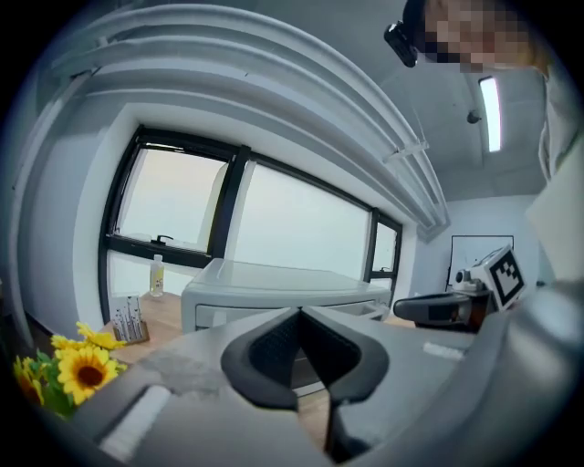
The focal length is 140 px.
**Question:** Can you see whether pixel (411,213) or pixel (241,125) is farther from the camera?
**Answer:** Pixel (411,213)

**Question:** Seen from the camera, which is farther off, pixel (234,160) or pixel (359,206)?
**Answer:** Pixel (359,206)

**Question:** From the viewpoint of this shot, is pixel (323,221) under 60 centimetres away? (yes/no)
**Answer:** No

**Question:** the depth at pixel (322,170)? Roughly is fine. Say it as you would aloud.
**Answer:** One hundred ten centimetres

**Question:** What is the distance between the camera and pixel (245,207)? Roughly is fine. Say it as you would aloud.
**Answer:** One hundred centimetres

